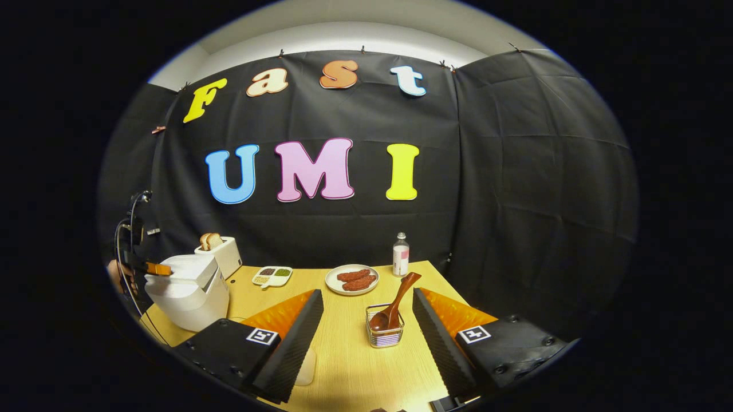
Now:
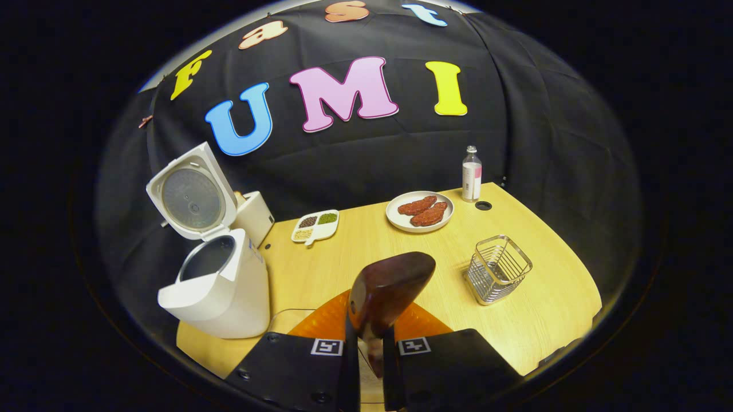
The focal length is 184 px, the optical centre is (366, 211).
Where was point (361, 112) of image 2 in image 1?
[323, 192]
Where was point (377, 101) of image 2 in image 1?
[337, 184]
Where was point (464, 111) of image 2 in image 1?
[413, 195]
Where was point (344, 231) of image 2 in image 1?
[292, 284]
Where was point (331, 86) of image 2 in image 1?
[305, 163]
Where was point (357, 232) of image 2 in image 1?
[300, 287]
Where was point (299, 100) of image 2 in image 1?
[279, 170]
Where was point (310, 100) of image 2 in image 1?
[287, 173]
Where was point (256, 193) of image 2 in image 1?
[232, 239]
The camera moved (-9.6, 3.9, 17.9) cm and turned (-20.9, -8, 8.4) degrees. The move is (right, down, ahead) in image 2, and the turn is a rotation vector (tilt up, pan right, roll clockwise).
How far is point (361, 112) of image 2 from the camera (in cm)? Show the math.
In image 1: (323, 192)
Lens distortion: too large to triangulate
Estimated depth ≈ 57.6 cm
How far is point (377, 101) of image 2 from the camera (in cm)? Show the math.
In image 1: (337, 184)
Lens distortion: too large to triangulate
Estimated depth ≈ 56.0 cm
